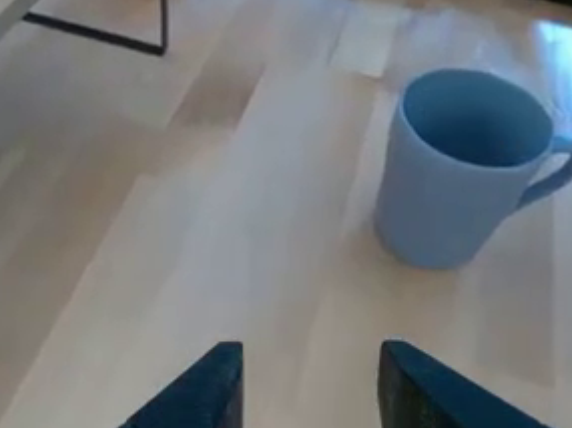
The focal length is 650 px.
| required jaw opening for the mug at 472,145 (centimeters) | 11.6 |
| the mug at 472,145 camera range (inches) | 15.9 |
